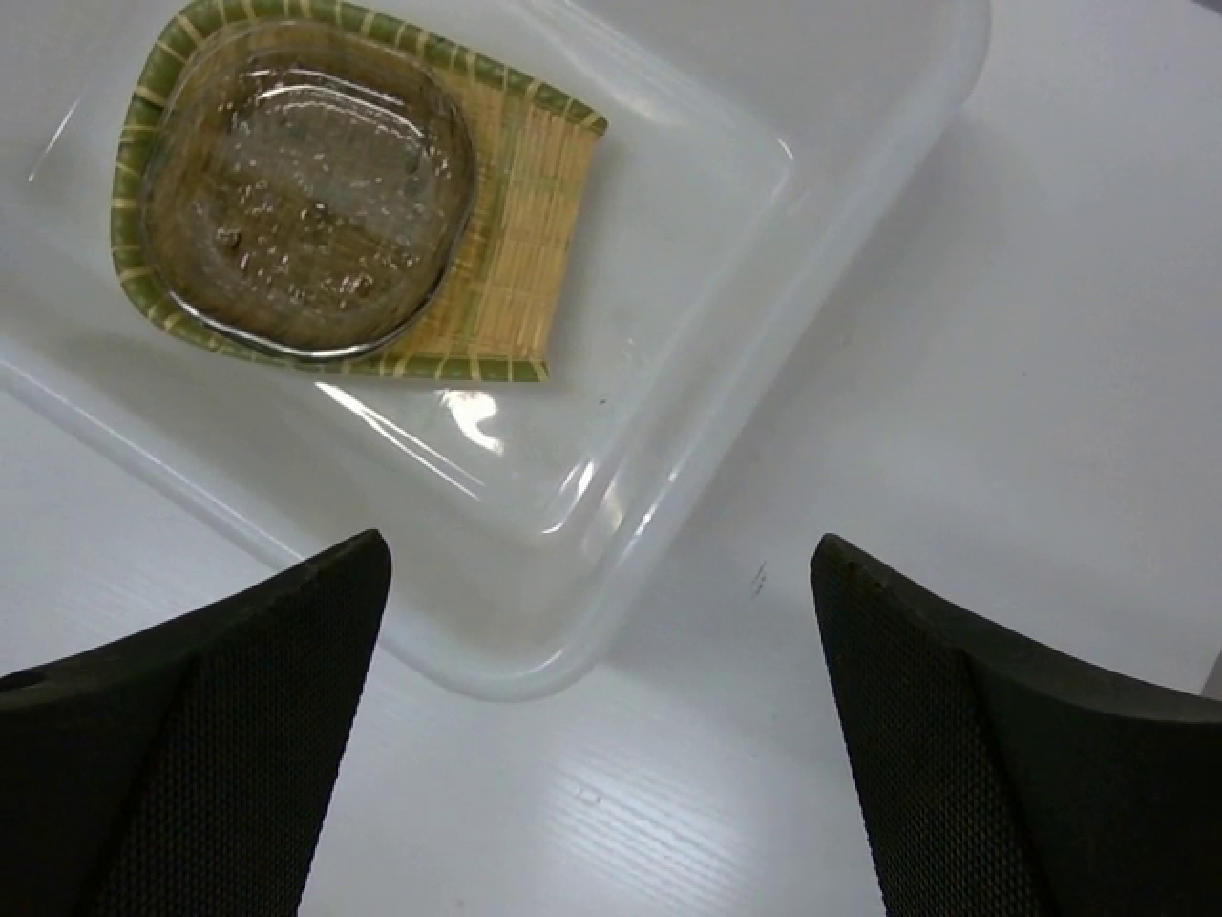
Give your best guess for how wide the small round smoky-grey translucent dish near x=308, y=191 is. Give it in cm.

roughly 14.5 centimetres

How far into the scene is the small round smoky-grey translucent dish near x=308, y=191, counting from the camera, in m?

The depth is 0.347 metres.

